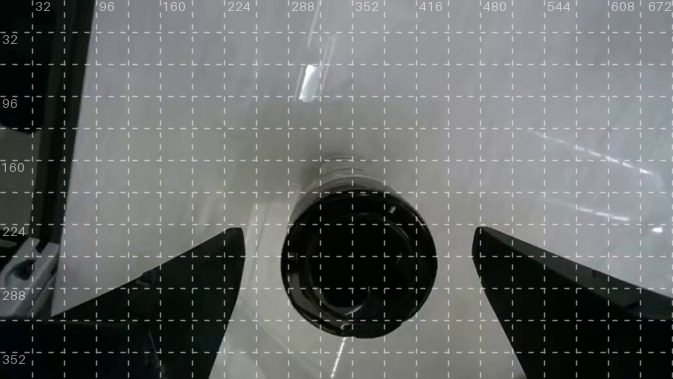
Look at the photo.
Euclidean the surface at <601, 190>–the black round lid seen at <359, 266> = 191 mm
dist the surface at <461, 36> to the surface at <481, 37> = 11 mm
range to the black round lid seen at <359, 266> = 92 mm
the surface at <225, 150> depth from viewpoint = 192 mm
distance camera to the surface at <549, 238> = 207 mm
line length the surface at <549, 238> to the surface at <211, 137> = 211 mm
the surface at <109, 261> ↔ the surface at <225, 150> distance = 99 mm
